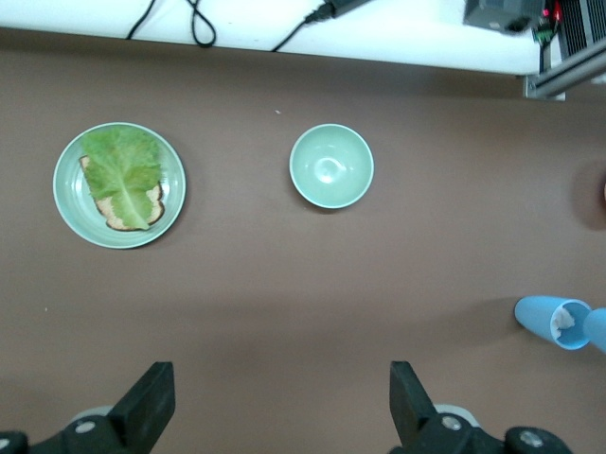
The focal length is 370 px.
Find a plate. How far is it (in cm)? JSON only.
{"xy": [79, 212], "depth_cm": 57.8}
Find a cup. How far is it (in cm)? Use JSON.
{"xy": [540, 312], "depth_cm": 60.7}
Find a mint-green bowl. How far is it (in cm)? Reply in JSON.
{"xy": [331, 156], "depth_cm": 62.0}
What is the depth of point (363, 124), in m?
0.644
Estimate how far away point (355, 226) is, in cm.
64.1
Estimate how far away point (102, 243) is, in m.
0.574
